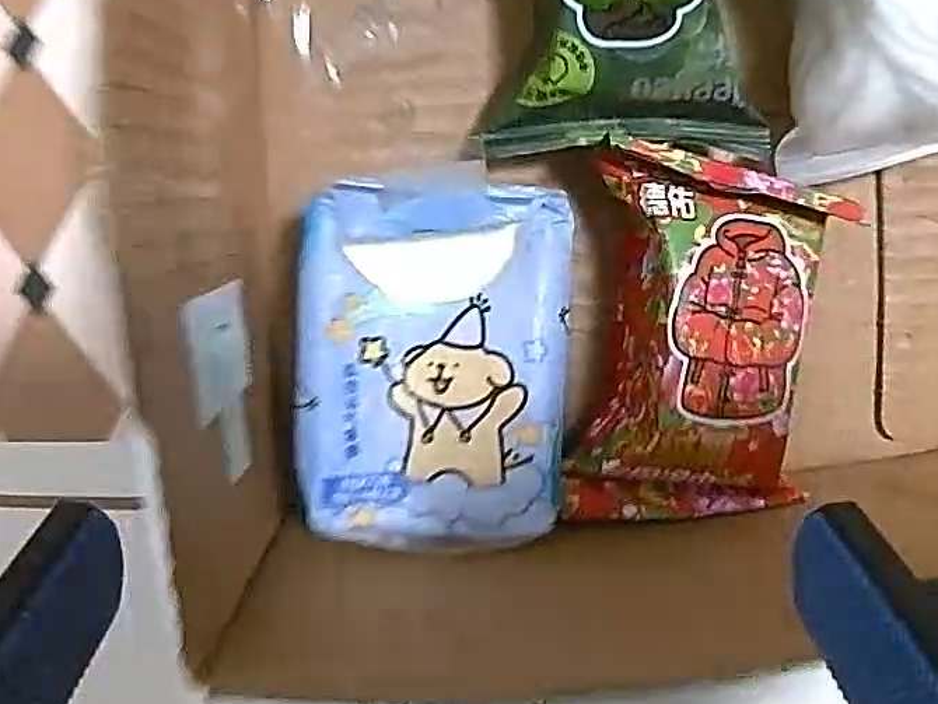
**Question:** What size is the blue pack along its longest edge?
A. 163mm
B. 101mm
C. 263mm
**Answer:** B.

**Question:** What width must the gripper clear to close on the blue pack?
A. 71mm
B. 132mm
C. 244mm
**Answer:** A.

